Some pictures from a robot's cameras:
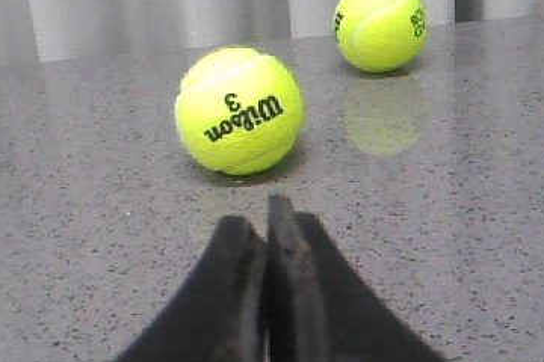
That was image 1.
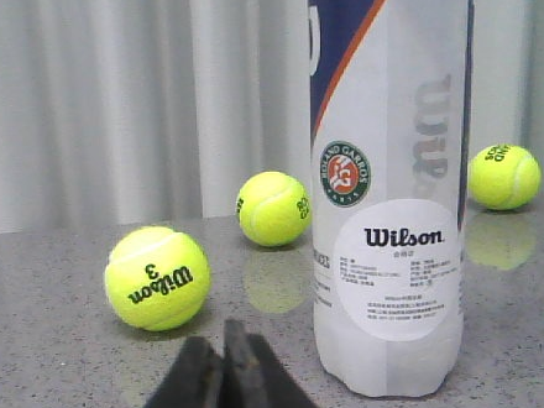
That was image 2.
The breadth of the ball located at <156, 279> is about 67 mm.
